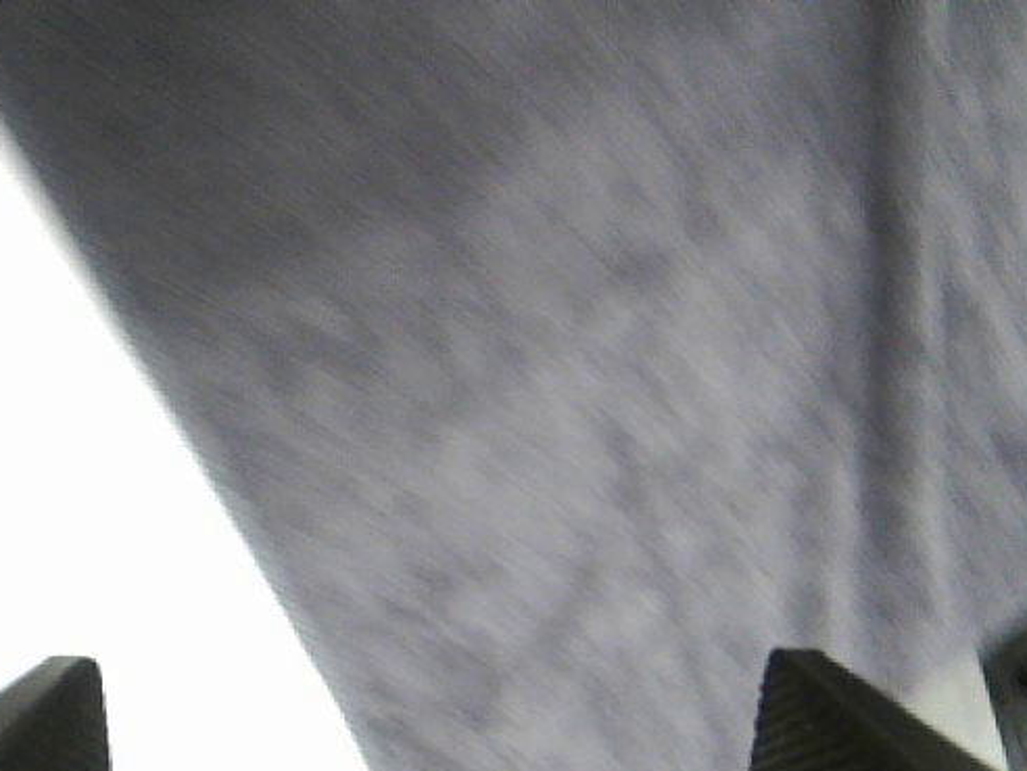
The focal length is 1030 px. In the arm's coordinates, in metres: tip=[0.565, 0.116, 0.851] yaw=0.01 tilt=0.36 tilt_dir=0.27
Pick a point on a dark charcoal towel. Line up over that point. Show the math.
Dark charcoal towel: at (606, 349)
Spot straight below the gripper: (235, 456)
Error right in the picture ≈ 0.093 m
Error up in the picture ≈ 0.020 m
Picture right, in the arm's axes = (cos(yaw), sin(yaw)) = (cos(0.01), sin(0.01)) = (1.000, 0.010)
Picture up, in the arm's axes = (-sin(yaw), cos(yaw)) = (-0.010, 1.000)
Move = error right × picture right + error up × picture up = 0.093 × (1.000, 0.010) + 0.020 × (-0.010, 1.000) = (0.093, 0.021) m
Goal = tip + move = (0.565, 0.116) + (0.093, 0.021) = (0.658, 0.137) m
Distance to move = √(0.093² + 0.021²) = 0.095 m
Lined up before moving (within 0.02 m)? 0.095 ≥ 0.02, so no
